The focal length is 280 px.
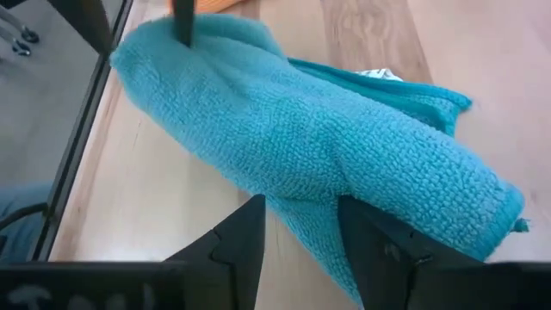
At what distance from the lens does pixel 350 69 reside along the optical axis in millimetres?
154

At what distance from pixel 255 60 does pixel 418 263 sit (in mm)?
110

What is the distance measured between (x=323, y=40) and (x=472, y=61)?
81 mm

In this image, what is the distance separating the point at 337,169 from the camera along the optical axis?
0.336ft

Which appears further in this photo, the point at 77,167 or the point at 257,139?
the point at 77,167

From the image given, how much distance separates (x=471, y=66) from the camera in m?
0.129

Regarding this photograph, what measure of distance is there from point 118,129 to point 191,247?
17.8 cm

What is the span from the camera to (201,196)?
0.153 m

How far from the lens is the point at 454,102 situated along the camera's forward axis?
122mm

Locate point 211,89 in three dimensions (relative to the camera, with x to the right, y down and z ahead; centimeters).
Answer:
(-2.9, -2.9, 12.1)

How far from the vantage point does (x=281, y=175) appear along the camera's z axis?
0.359ft

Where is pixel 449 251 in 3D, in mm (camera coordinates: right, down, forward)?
(39, 21, 62)

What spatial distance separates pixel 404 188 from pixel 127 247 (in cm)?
14.8

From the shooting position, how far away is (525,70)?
11.9cm

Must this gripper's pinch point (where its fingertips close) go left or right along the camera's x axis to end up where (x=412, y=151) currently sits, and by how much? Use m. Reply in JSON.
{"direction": "right", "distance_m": 0.035}

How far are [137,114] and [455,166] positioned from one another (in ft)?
0.665

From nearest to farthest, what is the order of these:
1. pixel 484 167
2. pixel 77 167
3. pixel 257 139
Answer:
pixel 484 167 < pixel 257 139 < pixel 77 167

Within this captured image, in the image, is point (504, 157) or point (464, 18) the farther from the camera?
point (464, 18)

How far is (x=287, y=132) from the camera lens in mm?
110

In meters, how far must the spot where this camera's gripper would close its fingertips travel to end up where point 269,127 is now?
0.033

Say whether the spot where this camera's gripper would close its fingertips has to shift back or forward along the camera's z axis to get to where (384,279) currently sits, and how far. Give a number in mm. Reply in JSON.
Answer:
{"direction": "back", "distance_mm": 39}

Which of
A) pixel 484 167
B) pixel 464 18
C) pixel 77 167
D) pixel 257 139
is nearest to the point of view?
pixel 484 167

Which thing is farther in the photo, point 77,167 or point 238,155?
point 77,167

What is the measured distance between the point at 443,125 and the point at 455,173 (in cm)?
4.0

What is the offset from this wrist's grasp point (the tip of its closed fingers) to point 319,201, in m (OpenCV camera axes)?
(0.006, 0.000, 0.000)

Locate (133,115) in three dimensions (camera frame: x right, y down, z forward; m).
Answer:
(-0.107, -0.030, 0.207)

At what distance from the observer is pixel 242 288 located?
0.213ft
